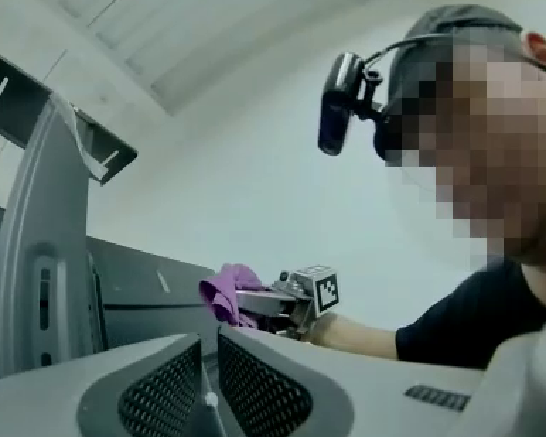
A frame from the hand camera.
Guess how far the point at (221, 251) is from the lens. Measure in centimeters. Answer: Roughly 90.0 centimeters.
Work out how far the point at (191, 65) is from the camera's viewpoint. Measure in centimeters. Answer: Roughly 113.5 centimeters.
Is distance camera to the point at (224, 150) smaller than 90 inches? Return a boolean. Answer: True
